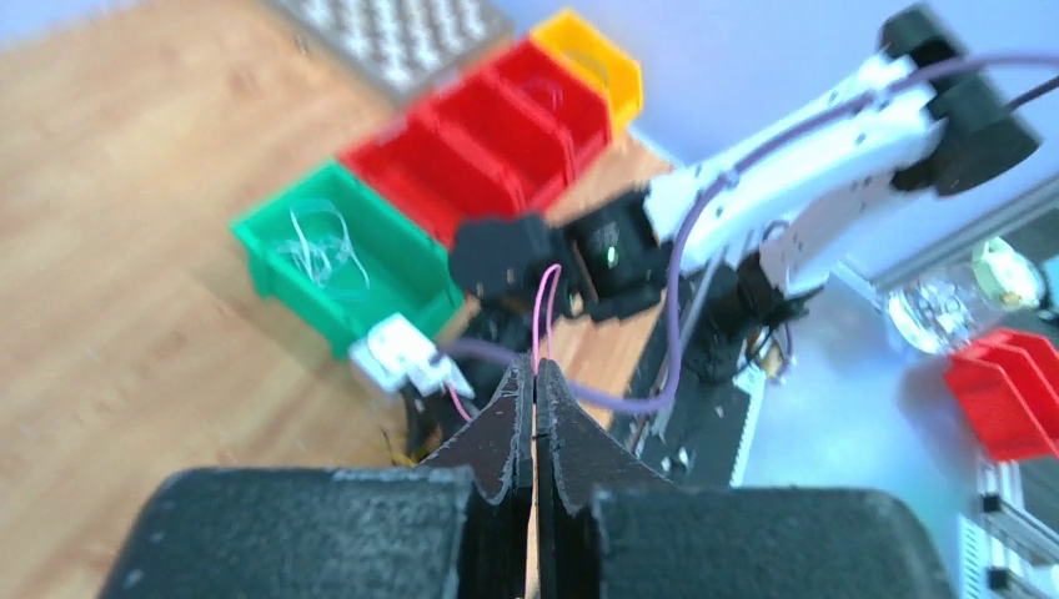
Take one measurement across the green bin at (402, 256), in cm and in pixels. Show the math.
True span ≈ 18.3 cm
Opposite edges: (266, 202), (431, 335)
Span in pixels = √((431 - 266)² + (335 - 202)²) = 212 px
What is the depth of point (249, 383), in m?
0.46
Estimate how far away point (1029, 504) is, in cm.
79.3
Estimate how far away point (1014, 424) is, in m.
0.78
